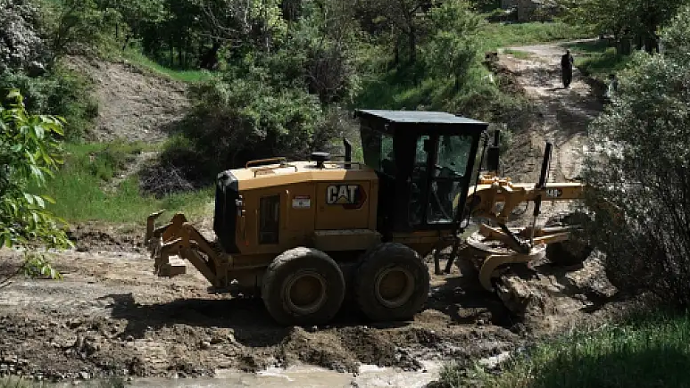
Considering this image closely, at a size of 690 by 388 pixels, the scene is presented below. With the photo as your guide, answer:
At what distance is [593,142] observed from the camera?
31.5ft

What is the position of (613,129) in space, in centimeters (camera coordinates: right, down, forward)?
(276, -66, 920)

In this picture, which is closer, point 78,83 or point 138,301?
point 138,301

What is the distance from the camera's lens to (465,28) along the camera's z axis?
1081 inches

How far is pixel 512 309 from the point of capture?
1163 centimetres

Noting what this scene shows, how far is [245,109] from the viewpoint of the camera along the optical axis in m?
20.6

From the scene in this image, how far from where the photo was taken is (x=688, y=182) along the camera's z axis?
28.6 ft

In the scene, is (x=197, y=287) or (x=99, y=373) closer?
(x=99, y=373)

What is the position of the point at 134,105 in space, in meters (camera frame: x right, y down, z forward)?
(-6.03, -2.53, 26.25)

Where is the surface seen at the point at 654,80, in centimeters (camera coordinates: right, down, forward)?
(308, -113, 888)

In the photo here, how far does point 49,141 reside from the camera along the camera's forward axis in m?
6.14

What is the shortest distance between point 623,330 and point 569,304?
10.9ft

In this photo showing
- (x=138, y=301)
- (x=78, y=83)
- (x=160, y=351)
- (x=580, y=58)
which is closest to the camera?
(x=160, y=351)

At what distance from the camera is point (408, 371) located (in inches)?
398

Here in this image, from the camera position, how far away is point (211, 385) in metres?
9.63

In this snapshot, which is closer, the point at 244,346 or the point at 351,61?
the point at 244,346

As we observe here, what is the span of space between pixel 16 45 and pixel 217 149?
523 centimetres

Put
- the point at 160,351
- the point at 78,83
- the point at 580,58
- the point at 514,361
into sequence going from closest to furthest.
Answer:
the point at 514,361 → the point at 160,351 → the point at 78,83 → the point at 580,58

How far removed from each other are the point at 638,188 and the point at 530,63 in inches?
785

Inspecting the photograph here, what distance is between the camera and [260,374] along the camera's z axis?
9.95 meters

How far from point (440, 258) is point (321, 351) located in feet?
15.6

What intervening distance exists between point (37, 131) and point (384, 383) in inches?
206

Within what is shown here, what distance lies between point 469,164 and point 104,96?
1685 cm
